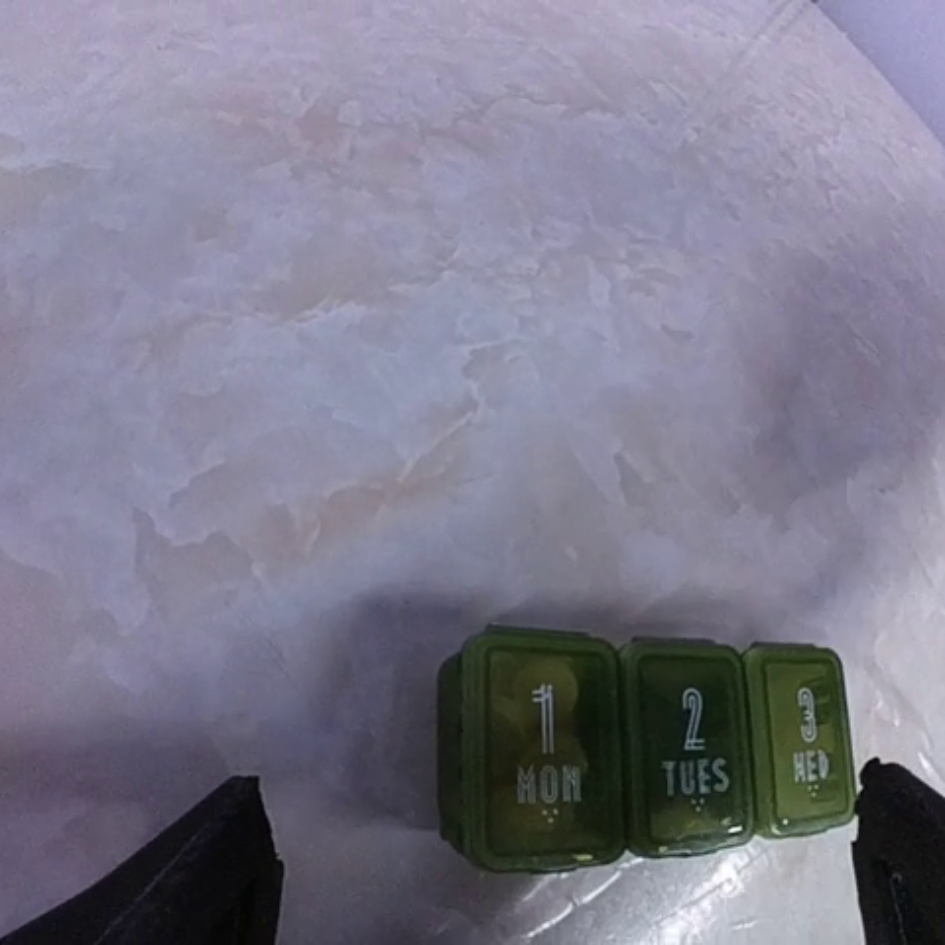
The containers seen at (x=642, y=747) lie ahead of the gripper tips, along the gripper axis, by 1.9 cm.
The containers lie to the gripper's right.
